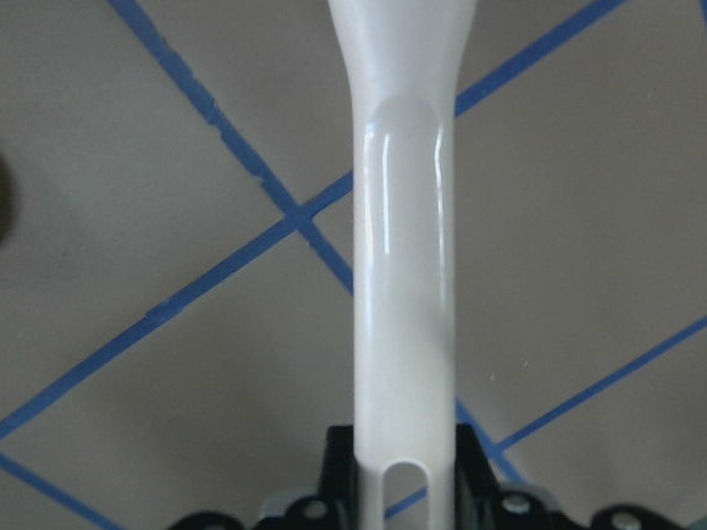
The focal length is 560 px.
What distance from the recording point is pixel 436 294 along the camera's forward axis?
0.432 ft

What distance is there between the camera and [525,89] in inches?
11.63

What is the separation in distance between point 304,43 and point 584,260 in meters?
0.220

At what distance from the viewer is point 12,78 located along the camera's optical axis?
0.813ft

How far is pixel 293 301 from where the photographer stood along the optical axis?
33.2cm

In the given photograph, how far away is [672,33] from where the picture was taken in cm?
29.5

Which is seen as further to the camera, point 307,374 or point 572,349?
point 572,349

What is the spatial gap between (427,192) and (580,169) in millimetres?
230

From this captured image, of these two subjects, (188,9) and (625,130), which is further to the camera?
(625,130)

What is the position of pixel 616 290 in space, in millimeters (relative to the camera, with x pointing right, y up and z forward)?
(176, -17, 375)

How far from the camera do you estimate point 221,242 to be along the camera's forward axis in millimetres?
305

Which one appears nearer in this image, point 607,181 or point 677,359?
point 607,181

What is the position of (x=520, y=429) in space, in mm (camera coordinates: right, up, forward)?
(125, -123, 424)

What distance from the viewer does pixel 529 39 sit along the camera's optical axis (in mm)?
283

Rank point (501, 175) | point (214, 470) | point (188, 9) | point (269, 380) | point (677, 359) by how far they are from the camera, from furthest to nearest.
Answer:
point (677, 359)
point (214, 470)
point (269, 380)
point (501, 175)
point (188, 9)

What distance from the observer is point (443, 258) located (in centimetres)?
13.2

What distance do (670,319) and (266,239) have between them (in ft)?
0.956

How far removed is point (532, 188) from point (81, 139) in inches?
9.47

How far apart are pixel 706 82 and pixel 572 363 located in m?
0.199

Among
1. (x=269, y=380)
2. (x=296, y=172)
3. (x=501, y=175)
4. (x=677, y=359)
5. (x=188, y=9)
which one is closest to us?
(x=188, y=9)

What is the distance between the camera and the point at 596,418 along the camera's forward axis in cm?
43.4

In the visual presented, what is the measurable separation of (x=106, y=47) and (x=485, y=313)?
0.259m

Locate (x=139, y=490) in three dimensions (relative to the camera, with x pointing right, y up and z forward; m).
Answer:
(-0.142, -0.150, 0.381)
